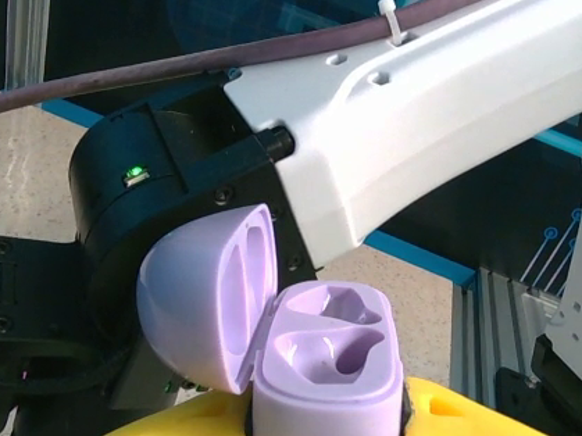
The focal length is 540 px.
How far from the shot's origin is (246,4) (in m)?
0.703

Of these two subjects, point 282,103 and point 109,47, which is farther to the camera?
point 109,47

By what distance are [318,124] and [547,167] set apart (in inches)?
24.12

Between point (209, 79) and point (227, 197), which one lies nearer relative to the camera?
point (227, 197)

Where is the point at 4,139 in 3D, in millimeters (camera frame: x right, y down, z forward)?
(-353, -97, 681)

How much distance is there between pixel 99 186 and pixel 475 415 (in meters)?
0.125

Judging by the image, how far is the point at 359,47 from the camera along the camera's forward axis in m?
0.177

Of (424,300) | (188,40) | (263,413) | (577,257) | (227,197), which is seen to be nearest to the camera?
(263,413)

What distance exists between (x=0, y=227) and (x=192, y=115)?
0.443 meters

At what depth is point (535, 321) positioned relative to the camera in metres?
0.675

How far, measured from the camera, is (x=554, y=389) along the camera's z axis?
1.404ft

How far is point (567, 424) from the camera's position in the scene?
437 mm

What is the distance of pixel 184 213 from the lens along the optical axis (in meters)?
0.143

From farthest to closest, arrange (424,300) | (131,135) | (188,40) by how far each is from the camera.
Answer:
(188,40) > (424,300) > (131,135)

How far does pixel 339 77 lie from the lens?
16.7 cm

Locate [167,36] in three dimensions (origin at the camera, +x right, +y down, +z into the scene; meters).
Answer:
(-0.170, -0.250, 0.752)

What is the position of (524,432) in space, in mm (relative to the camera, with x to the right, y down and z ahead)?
(31, 28, 70)

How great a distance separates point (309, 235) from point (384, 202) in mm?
30

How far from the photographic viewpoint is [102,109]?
2.722ft

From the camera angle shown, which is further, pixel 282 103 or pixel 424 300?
pixel 424 300

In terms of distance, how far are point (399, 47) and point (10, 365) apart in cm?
15.4

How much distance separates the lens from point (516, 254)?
0.737 metres

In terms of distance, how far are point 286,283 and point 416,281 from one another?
0.537 metres
